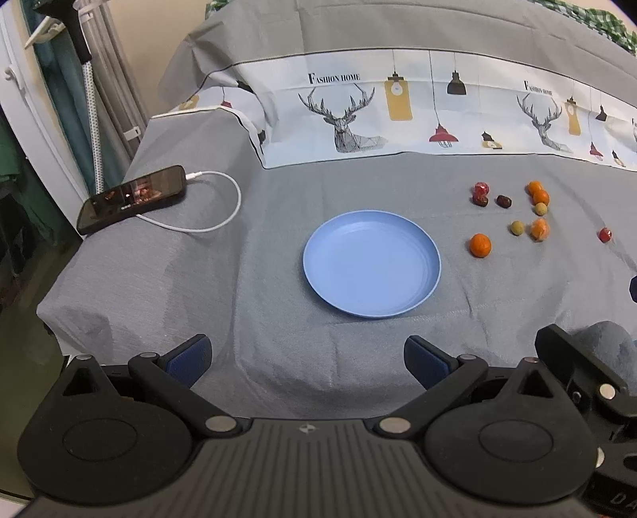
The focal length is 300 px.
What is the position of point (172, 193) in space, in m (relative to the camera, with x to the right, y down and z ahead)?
(-0.172, -0.090, 0.334)

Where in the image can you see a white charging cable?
(207, 230)

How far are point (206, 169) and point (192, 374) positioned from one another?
0.36 m

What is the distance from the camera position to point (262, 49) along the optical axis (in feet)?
1.89

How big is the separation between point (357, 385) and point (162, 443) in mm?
320

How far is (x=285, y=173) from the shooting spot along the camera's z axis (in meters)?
0.63

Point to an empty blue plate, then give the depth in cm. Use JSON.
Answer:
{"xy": [372, 269], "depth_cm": 43.0}

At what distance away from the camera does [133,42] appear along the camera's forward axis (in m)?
0.66

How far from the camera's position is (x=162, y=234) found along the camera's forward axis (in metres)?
0.32

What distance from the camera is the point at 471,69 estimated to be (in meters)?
0.57

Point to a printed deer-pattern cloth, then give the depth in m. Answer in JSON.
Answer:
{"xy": [418, 116], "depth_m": 0.653}

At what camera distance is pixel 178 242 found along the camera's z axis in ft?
1.04

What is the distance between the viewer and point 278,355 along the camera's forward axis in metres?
0.37

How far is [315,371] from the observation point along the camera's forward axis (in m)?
0.35

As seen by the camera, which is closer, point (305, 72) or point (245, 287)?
point (245, 287)

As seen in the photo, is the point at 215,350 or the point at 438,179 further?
the point at 438,179

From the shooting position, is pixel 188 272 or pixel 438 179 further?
pixel 438 179

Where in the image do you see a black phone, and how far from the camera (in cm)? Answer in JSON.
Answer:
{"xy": [133, 198], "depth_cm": 33.1}

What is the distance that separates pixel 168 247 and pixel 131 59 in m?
0.95

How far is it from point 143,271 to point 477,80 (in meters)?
0.86

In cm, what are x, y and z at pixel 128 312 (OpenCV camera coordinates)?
(-17.9, 4.6, 25.0)
